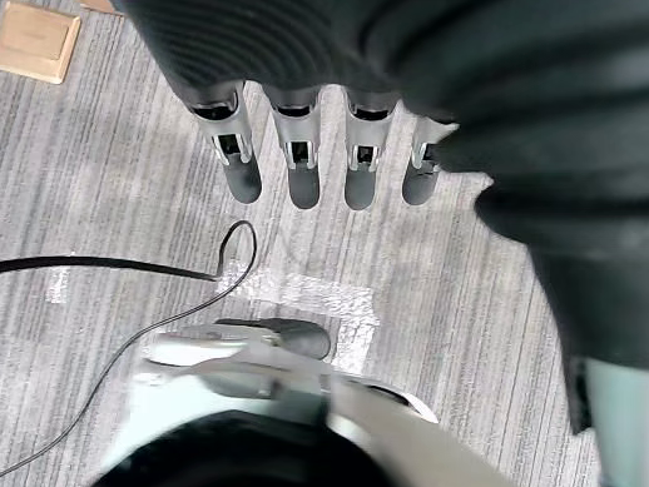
Query: Tell me if the spot at pixel [439, 89] is beyond 3 inches from the camera. (yes/no)
Result: no
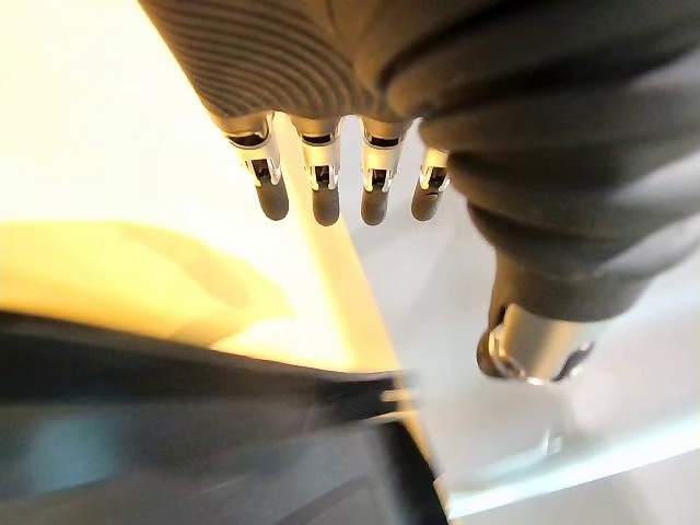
Query: Tell me if the spot at pixel [37, 143] is beyond 2.1 inches from the camera. (yes/no)
Result: yes
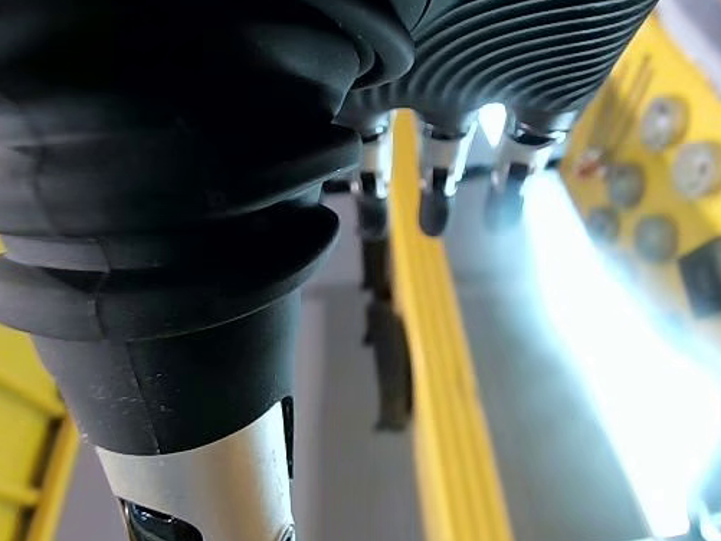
Query: Tell me if the spot at pixel [199, 338] is beyond 1.2 inches from the camera. (yes/no)
Result: yes
